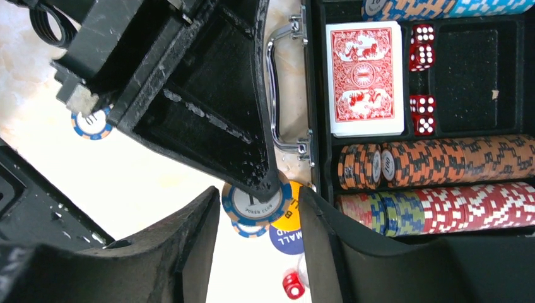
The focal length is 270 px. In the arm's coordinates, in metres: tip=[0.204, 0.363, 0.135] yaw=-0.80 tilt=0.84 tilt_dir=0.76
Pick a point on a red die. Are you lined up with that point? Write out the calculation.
Red die: at (422, 101)
Going straight down, the gripper lands at: (260, 190)
Offset right in the image ≈ 0.141 m
Offset up in the image ≈ 0.065 m
Image right, in the arm's axes = (cos(yaw), sin(yaw)) = (cos(-0.80), sin(-0.80)) = (0.697, -0.717)
Image up, in the arm's axes = (-sin(yaw), cos(yaw)) = (0.717, 0.697)
Move = offset right × image right + offset up × image up = 0.141 × (0.697, -0.717) + 0.065 × (0.717, 0.697) = (0.145, -0.056) m
New position = tip + move = (0.204, 0.363) + (0.145, -0.056) = (0.349, 0.307) m
Length of the move = √(0.145² + (-0.056)²) = 0.155 m
Lined up (within 0.02 m)? 0.155 ≥ 0.02, so no
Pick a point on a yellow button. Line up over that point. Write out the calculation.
Yellow button: at (288, 223)
Going straight down, the gripper lands at: (260, 190)
Offset right in the image ≈ 0.028 m
Offset up in the image ≈ -0.050 m
Image right, in the arm's axes = (cos(yaw), sin(yaw)) = (cos(-0.80), sin(-0.80)) = (0.697, -0.717)
Image up, in the arm's axes = (-sin(yaw), cos(yaw)) = (0.717, 0.697)
Move = offset right × image right + offset up × image up = 0.028 × (0.697, -0.717) + (-0.050) × (0.717, 0.697) = (-0.016, -0.055) m
New position = tip + move = (0.204, 0.363) + (-0.016, -0.055) = (0.188, 0.308) m
Length of the move = √((-0.016)² + (-0.055)²) = 0.057 m
Lined up before moving (within 0.02 m)? 0.057 ≥ 0.02, so no
